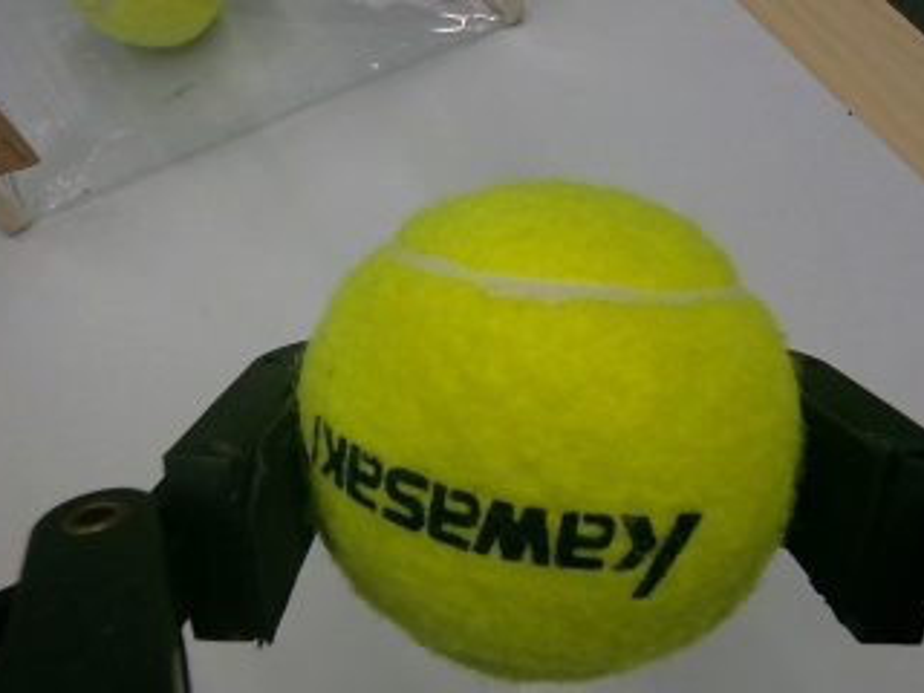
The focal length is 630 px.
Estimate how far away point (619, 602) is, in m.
0.07
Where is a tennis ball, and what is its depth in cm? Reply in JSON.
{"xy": [552, 414], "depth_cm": 6.2}
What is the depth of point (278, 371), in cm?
8.9
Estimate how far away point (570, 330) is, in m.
0.07
